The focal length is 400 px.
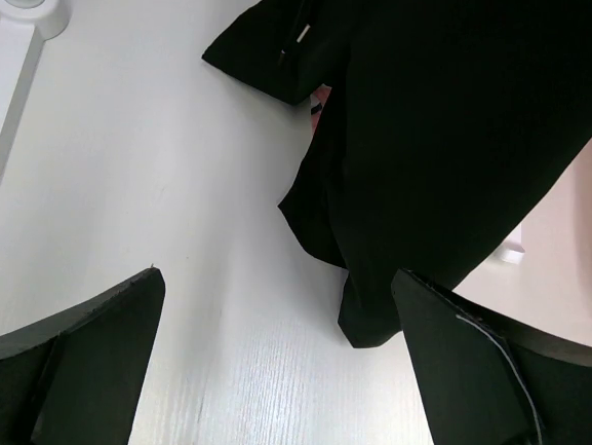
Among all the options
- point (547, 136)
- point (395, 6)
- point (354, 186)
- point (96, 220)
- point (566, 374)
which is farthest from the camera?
point (96, 220)

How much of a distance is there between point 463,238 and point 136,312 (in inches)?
6.13

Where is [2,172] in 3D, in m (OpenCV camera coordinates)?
(-0.247, -0.042, 0.327)

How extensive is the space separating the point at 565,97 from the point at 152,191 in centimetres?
31.0

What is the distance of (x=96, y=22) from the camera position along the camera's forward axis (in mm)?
389

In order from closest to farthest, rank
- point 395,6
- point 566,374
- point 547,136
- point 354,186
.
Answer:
point 566,374
point 547,136
point 395,6
point 354,186

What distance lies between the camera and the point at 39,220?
32.4 centimetres

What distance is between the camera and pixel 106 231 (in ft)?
1.102

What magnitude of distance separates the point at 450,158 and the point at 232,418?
0.858 ft

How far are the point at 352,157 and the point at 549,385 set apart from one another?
19.5 centimetres

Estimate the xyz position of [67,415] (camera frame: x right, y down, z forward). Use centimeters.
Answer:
(-4.8, 4.1, 8.2)

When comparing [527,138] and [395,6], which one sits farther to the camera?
[395,6]

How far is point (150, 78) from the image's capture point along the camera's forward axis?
0.386 metres

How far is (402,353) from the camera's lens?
0.374 metres

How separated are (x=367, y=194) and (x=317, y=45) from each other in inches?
6.74

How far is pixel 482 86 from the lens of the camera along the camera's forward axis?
0.169m

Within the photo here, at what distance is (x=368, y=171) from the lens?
0.239 metres

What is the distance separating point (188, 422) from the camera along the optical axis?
31.1 centimetres

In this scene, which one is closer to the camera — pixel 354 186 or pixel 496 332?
pixel 496 332

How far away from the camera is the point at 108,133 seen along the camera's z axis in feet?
1.182

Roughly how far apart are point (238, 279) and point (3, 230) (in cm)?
19.5

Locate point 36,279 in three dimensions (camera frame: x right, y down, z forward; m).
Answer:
(-0.208, 0.045, 0.312)

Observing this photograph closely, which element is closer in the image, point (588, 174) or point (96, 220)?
point (96, 220)
